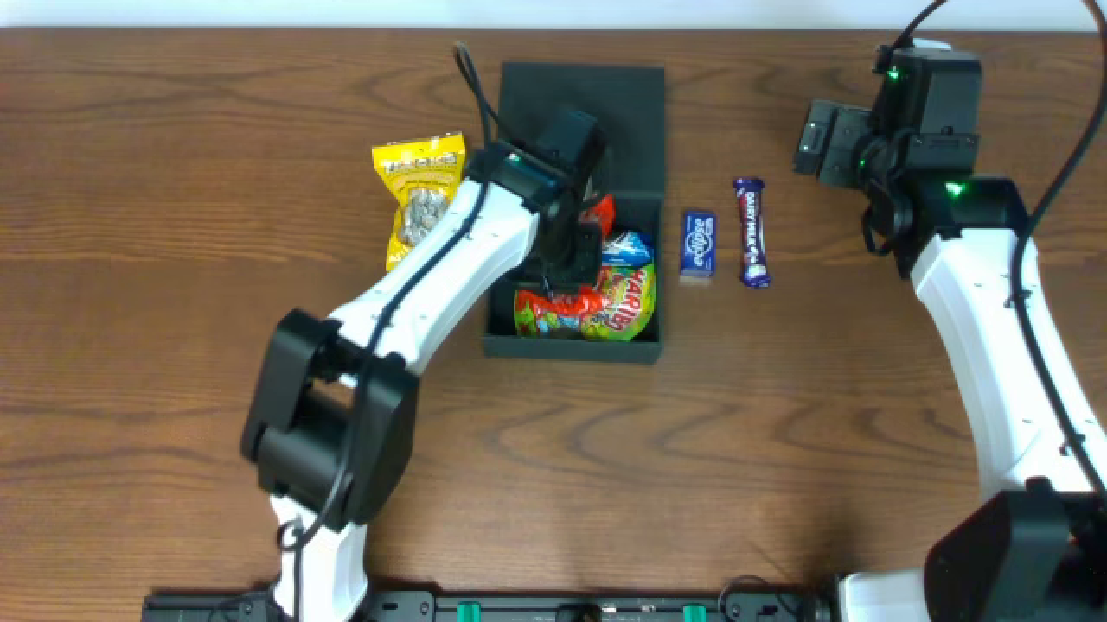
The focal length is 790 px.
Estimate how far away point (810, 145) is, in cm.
71.6
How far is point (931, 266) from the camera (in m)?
0.518
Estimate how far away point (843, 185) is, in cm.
70.7
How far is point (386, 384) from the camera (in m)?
0.459
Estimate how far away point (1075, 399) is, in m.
0.442
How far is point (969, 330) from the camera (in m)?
0.486
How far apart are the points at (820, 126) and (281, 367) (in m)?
0.507
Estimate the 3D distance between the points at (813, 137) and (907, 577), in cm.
37.9
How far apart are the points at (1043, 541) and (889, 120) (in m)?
0.322
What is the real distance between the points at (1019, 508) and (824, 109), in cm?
41.0
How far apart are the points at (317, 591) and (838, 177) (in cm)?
55.9
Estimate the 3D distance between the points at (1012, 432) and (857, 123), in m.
0.336
